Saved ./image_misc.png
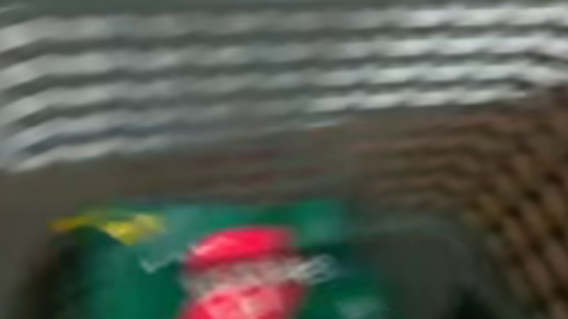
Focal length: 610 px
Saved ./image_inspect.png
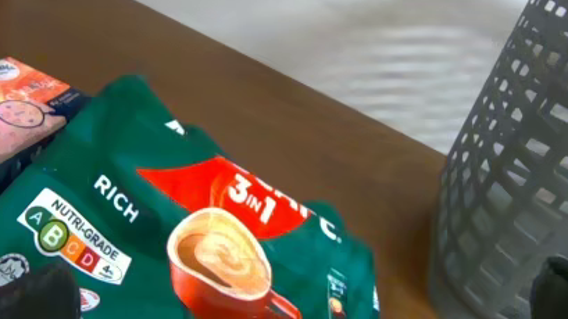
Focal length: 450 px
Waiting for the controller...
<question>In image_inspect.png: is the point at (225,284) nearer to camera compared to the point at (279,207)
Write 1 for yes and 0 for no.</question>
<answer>1</answer>
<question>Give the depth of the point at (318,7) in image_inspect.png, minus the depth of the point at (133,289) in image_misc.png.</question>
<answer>25.3 centimetres</answer>
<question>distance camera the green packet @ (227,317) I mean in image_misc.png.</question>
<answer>~33.5 centimetres</answer>
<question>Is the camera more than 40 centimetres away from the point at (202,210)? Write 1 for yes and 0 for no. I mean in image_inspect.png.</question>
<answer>0</answer>
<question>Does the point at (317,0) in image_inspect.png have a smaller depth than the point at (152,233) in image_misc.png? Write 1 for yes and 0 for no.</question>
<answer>0</answer>
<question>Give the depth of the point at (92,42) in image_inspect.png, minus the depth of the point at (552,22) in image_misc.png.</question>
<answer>13.5 centimetres</answer>
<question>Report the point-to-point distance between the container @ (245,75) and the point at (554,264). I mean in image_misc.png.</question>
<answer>~26.2 centimetres</answer>
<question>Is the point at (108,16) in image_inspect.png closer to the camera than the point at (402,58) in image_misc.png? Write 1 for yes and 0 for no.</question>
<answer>0</answer>
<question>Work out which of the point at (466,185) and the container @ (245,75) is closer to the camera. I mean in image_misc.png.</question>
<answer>the container @ (245,75)</answer>
